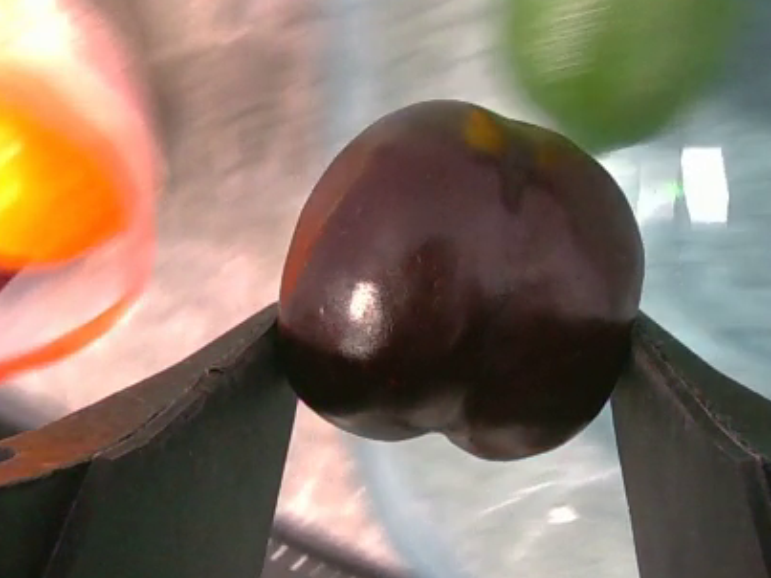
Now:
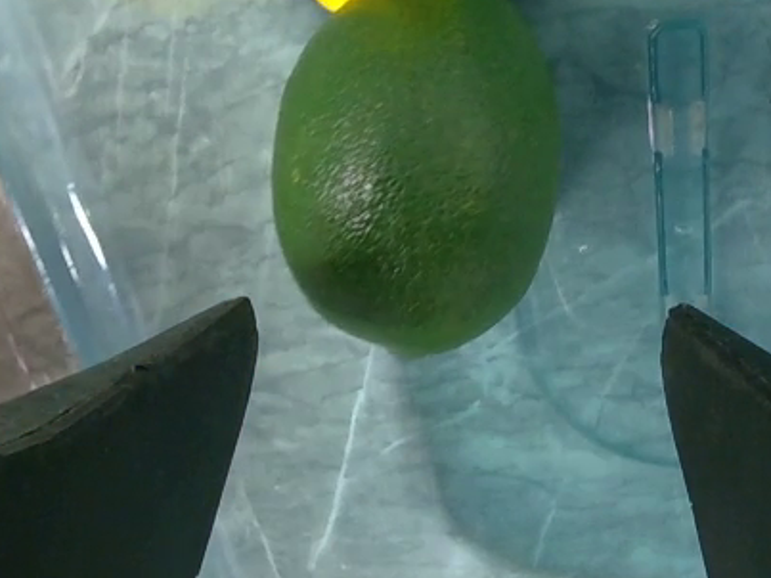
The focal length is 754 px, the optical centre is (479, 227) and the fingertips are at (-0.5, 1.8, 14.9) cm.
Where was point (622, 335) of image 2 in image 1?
[753, 219]
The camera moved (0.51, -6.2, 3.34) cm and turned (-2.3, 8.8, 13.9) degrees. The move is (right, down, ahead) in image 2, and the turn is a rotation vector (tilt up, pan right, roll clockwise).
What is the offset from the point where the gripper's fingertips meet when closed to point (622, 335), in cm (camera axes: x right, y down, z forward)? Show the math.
In image 1: (753, 219)
Lens distortion: small
Without the rotation = (753, 219) rotated by (2.3, -8.8, -13.9) degrees = (617, 140)
Shift in y = 140 - 335 = -195 px
Pixels from centre = 140 - 227 = -87 px
Depth = (focal length · move down - pixels from centre · move ahead) / shift = (754 · (-6.2) - (-87) · 3.34) / (-195) = (-4674.8 - (-290.58)) / (-195) = -4384.22 / (-195) = 22.5 cm
Right of the camera = (x - centre x) · depth / focal length = (622 - 479) · 22.5 / 754 = 4.3 cm
Down from the camera = (y - centre y) · depth / focal length = (335 - 227) · 22.5 / 754 = 3.2 cm
From the fingertips = (right, down, depth) - fingertips = (4.3, 3.2, 22.5) - (-0.5, 1.8, 14.9) = (4.8, 1.4, 7.6) cm
Would closing now pinch that exact spot? no
